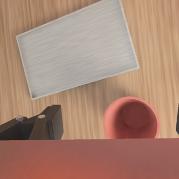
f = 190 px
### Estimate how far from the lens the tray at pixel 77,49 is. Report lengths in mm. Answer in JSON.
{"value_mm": 350}

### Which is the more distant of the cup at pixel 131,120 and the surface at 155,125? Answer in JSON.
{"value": "cup at pixel 131,120"}

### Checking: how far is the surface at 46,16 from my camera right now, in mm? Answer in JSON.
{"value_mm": 371}

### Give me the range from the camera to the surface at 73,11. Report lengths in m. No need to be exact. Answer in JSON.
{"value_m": 0.35}

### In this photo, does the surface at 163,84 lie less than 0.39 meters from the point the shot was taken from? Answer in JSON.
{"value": true}

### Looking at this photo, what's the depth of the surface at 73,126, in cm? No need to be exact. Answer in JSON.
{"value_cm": 36}

